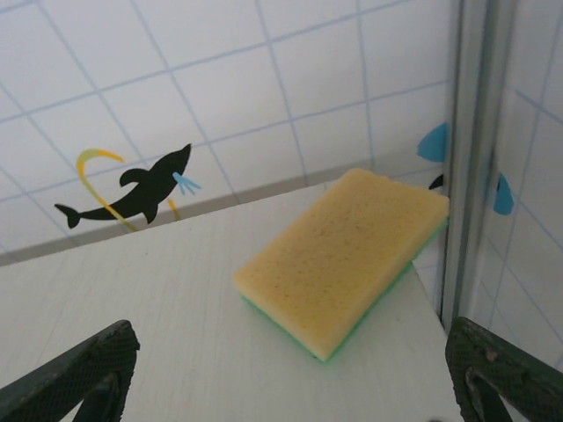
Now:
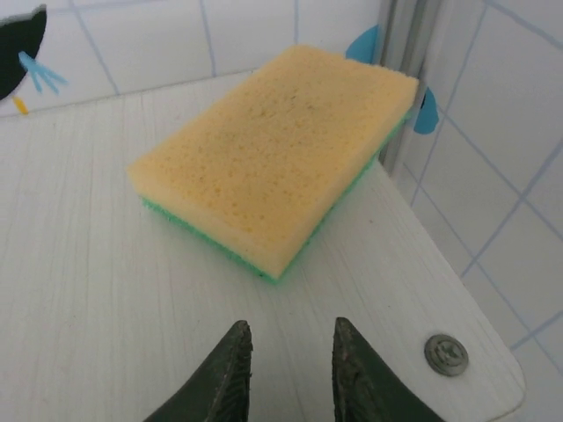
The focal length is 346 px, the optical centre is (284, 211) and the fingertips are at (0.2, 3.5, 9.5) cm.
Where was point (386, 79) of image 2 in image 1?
[420, 199]
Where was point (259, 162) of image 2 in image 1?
[316, 274]
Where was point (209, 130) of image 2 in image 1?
[285, 247]
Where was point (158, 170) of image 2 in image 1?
[250, 279]
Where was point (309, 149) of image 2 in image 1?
[352, 264]
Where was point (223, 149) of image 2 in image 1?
[293, 263]
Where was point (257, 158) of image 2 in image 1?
[314, 271]
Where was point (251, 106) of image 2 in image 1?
[314, 227]
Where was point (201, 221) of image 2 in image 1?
[275, 317]
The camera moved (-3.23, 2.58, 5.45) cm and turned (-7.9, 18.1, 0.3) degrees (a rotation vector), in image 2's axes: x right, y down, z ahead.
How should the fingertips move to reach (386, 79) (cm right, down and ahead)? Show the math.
Same point in image 1: (420, 199)
Lens distortion: small
Without the rotation = (420, 199) rotated by (7.9, -18.1, -0.3) degrees = (305, 152)
Parallax in x = 305 − 386 = -81 px
Pixels from centre = 305 − 284 = 21 px
Depth = (focal length × move right − pixels from centre × move ahead) / parallax = (346 × (-3.23) − 21 × 5.45) / (-81) = (-1117.58 − 114.45) / (-81) = -1232.03 / (-81) = 15.2 cm
Right of the camera = (x − centre x) × depth / focal length = (386 − 284) × 15.2 / 346 = 4.5 cm
Down from the camera = (y − centre y) × depth / focal length = (79 − 211) × 15.2 / 346 = -5.8 cm
From the fingertips = (right, down, depth) − fingertips = (4.5, -5.8, 15.2) − (0.2, 3.5, 9.5) = (4.3, -9.3, 5.7) cm
Between the fingers? no
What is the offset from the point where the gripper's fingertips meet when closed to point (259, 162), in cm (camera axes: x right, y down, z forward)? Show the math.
Same point in image 1: (316, 274)
Lens distortion: small
Without the rotation = (316, 274) rotated by (7.9, -18.1, -0.3) degrees = (206, 226)
Parallax in y = 226 − 162 = 64 px
Pixels from centre = 226 − 211 = 15 px
Depth = (focal length × move down − pixels from centre × move ahead) / parallax = (346 × 2.58 − 15 × 5.45) / 64 = (892.68 − 81.75) / 64 = 810.93 / 64 = 12.7 cm
Right of the camera = (x − centre x) × depth / focal length = (259 − 284) × 12.7 / 346 = -0.9 cm
Down from the camera = (y − centre y) × depth / focal length = (162 − 211) × 12.7 / 346 = -1.8 cm
From the fingertips = (right, down, depth) − fingertips = (-0.9, -1.8, 12.7) − (0.2, 3.5, 9.5) = (-1.1, -5.3, 3.2) cm
Between the fingers? no
